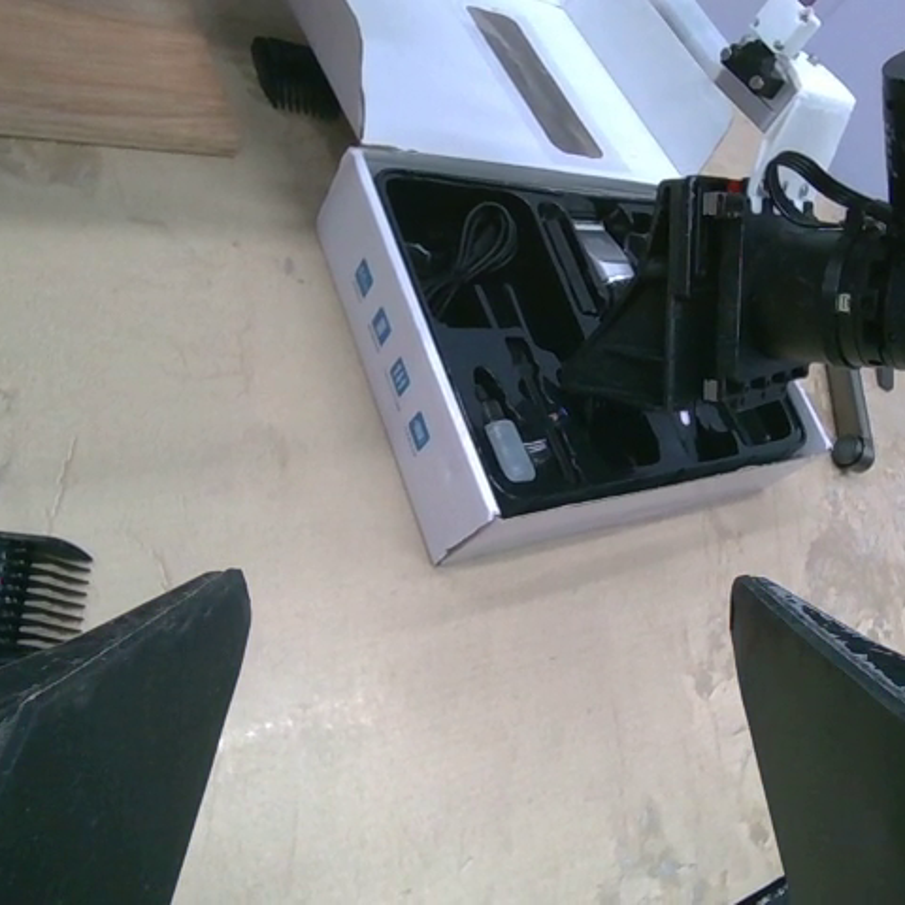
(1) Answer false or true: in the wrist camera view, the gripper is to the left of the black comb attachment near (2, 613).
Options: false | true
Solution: false
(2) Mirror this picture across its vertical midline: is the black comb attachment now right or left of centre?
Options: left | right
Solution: right
